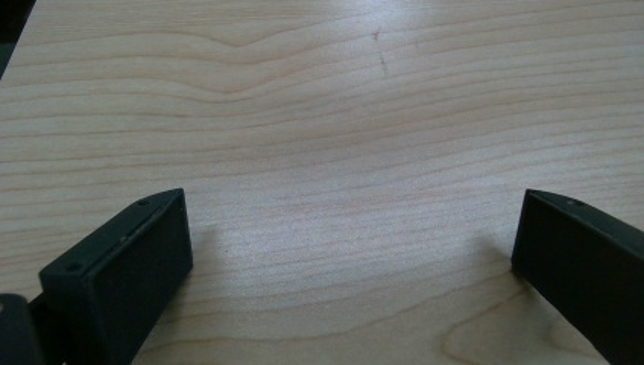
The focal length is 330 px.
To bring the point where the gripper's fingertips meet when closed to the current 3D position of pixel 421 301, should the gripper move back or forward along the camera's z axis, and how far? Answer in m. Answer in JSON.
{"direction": "back", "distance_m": 0.022}

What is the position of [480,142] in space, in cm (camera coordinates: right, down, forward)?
(5.5, -1.4, 11.4)

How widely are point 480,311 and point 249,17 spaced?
14.1 cm

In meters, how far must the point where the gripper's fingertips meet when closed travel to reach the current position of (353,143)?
0.021

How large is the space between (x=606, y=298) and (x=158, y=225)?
90 millimetres

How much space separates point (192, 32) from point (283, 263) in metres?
0.106

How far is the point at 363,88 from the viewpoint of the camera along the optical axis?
125mm

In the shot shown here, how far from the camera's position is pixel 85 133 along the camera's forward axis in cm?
11.7

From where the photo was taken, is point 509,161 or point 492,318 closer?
point 492,318

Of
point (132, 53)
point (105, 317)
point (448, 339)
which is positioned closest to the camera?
point (105, 317)

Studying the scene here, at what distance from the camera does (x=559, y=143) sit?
0.373 ft

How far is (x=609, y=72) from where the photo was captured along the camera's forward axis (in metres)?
0.128

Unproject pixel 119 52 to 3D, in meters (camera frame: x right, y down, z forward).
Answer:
(-0.083, -0.053, 0.134)

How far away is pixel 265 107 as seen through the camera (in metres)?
0.121

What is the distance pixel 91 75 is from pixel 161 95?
1.25 inches

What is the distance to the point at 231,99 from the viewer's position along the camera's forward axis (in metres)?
0.123

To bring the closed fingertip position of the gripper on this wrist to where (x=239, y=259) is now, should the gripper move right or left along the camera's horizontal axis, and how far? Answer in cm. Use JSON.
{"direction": "left", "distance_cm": 3.4}

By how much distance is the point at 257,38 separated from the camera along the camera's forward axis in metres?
0.137

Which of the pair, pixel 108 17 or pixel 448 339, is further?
pixel 108 17

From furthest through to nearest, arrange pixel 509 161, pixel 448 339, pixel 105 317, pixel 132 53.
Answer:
pixel 132 53 → pixel 509 161 → pixel 448 339 → pixel 105 317

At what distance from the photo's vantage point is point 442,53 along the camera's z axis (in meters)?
0.132

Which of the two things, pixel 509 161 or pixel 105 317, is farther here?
pixel 509 161

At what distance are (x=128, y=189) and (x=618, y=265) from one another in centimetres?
12.7

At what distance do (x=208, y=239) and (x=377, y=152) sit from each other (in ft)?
0.200

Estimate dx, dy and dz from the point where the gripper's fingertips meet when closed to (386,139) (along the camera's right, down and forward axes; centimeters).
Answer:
(1.3, -2.3, 0.1)

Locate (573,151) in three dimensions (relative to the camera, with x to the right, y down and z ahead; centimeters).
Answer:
(8.6, -1.1, 11.2)

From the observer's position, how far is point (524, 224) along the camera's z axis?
81mm
